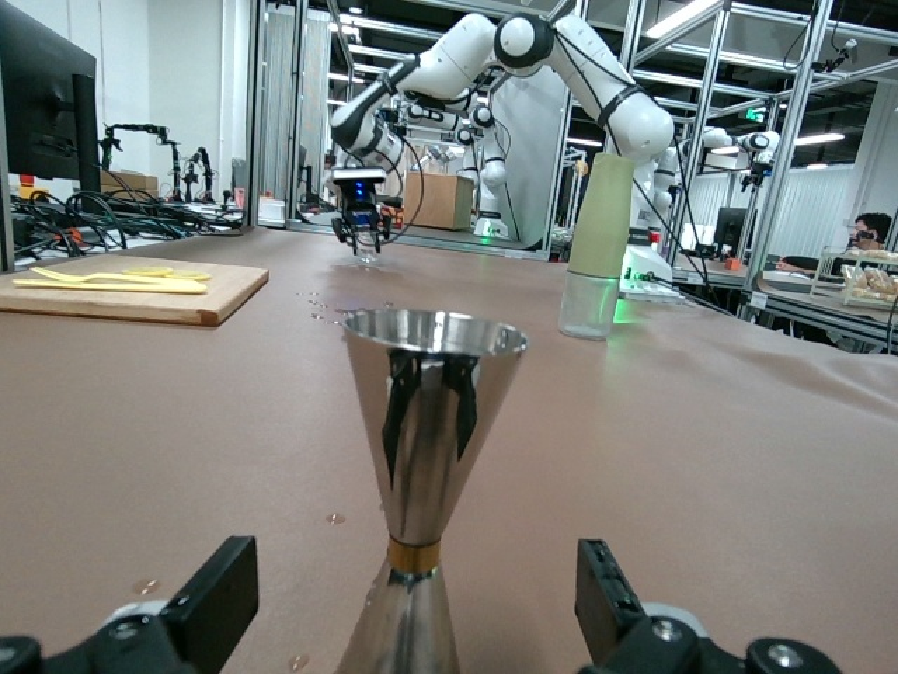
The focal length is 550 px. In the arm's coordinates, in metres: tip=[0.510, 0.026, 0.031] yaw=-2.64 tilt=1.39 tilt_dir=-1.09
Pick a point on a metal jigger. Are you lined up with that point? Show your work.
Metal jigger: at (435, 371)
Going straight down, the gripper lands at: (420, 548)
Offset right in the image ≈ -0.001 m
Offset up in the image ≈ -0.033 m, after correcting for the viewing angle (in raw pixels, the point is above the landing spot)
Image right, in the arm's axes = (cos(yaw), sin(yaw)) = (cos(-2.64), sin(-2.64)) = (-0.877, -0.481)
Image up, in the arm's axes = (-sin(yaw), cos(yaw)) = (0.481, -0.877)
Move = offset right · image right + offset up · image up = -0.001 · (-0.877, -0.481) + (-0.033) · (0.481, -0.877) = (-0.015, 0.029) m
New position = tip + move = (0.510, 0.026) + (-0.015, 0.029) = (0.495, 0.055) m
Distance to move = √((-0.015)² + 0.029²) = 0.033 m
Lined up (within 0.02 m)? 0.033 ≥ 0.02, so no
